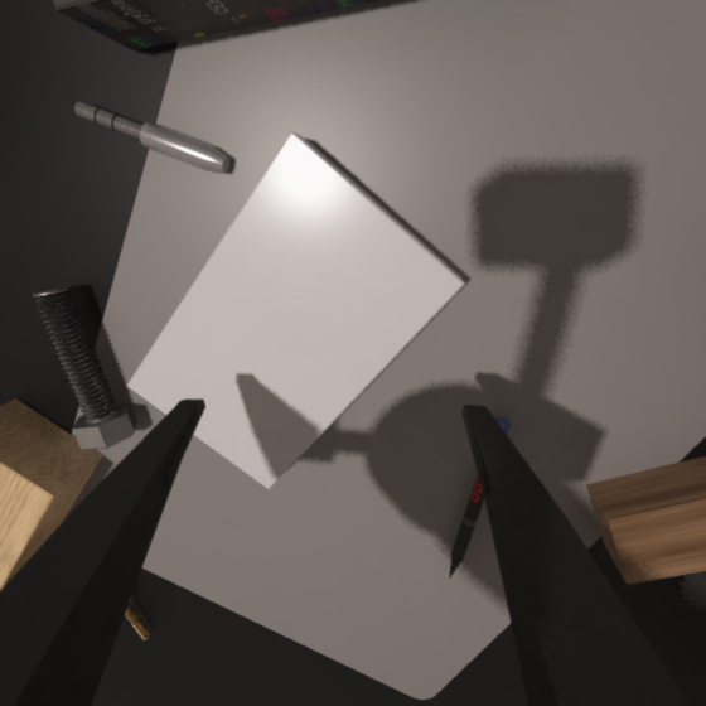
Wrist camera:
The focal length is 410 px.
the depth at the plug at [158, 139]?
16.4 cm from the camera.
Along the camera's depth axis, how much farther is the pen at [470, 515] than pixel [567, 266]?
Just about 4.2 cm.
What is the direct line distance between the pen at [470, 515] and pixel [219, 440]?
Looks like 13.2 cm.
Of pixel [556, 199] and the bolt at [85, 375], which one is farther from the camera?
the bolt at [85, 375]
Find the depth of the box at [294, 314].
Maybe 17.2 cm.
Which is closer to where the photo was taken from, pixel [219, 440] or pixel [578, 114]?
That's pixel [578, 114].
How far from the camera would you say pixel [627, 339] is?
17.8 cm, roughly.
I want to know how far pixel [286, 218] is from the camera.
About 15.8 cm.
